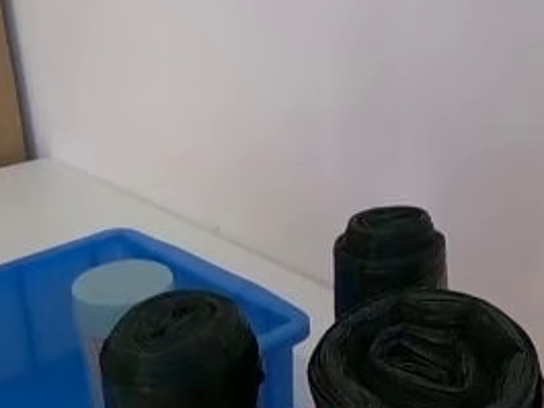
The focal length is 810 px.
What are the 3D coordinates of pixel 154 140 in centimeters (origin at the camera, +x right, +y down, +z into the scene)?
(-9.6, -5.4, 71.2)

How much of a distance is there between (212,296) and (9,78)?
69.4cm

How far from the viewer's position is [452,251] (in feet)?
1.586

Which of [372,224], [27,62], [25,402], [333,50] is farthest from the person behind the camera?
[27,62]

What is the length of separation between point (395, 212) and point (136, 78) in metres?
0.453

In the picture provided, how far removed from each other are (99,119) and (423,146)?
392mm

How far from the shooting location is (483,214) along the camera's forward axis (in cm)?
45.5

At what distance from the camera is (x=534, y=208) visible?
0.426 meters

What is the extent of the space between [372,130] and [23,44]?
47.3cm

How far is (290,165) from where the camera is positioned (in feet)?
1.897

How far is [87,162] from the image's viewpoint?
82.0 centimetres

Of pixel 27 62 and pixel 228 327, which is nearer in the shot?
pixel 228 327

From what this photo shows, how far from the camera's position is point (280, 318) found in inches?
16.13

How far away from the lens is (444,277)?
285mm

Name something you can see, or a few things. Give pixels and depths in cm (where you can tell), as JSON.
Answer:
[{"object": "jar", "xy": [124, 302]}, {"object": "held roll", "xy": [430, 404], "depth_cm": 13.6}]

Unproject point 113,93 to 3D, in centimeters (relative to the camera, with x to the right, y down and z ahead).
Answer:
(-13.5, -9.7, 74.3)

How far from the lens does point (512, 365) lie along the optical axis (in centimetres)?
13.6

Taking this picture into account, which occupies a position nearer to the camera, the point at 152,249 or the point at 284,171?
the point at 152,249
